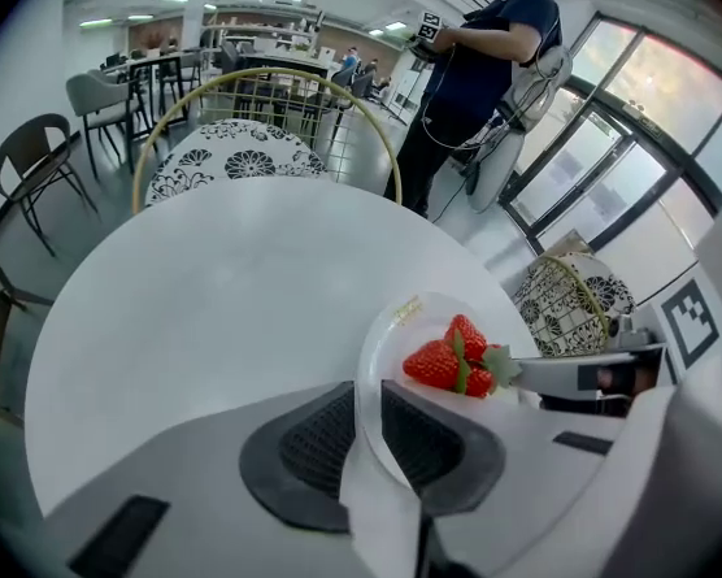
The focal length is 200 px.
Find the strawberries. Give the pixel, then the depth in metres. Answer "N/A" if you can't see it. (452,360), 0.12 metres
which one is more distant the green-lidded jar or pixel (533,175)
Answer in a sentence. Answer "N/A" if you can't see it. N/A
